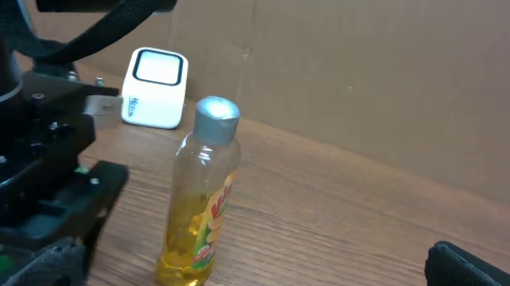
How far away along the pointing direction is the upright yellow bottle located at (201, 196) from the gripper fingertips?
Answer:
133 millimetres
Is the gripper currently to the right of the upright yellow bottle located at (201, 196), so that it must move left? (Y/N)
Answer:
Y
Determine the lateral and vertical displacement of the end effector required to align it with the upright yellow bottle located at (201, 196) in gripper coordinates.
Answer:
left: 45 millimetres / down: 74 millimetres
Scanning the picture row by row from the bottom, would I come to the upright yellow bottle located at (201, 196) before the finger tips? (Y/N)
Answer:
N
